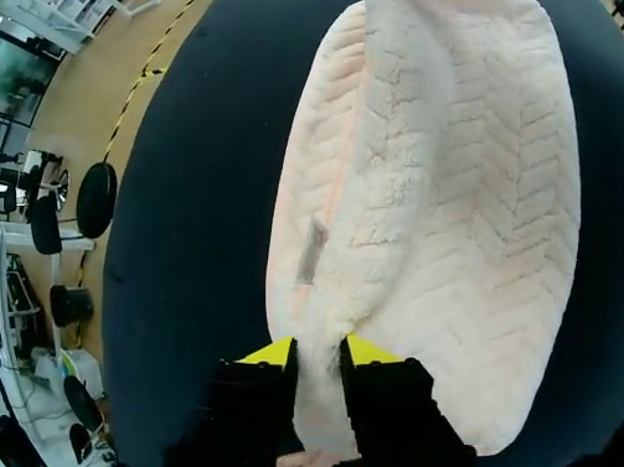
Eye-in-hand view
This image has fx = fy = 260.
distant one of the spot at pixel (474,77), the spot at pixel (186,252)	the spot at pixel (186,252)
